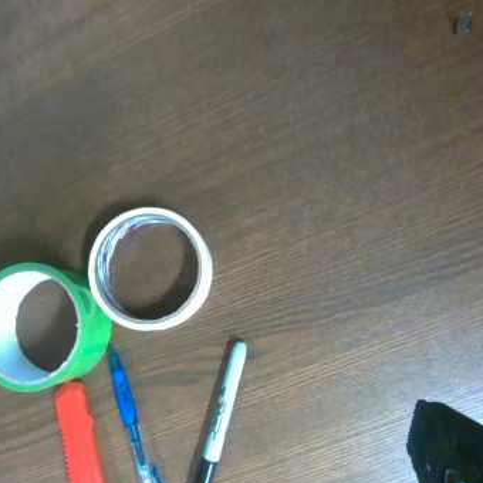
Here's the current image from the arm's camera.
Prompt: In the displayed image, does the blue pen at column 147, row 470 lie down or up relative to the green tape roll at column 4, row 362?
Options: down | up
Response: down

Prompt: To open up space between the gripper and the green tape roll at column 4, row 362, which way should the gripper move sideways?
Options: left | right
Response: right

Prompt: Which side of the blue pen at column 147, row 470 are the jaws on in the picture, left or right?
Options: left | right
Response: right

Prompt: Does forward motion of 43 cm put the gripper's fingertips on the far side of the point level with the green tape roll at column 4, row 362?
Options: No | Yes
Response: Yes

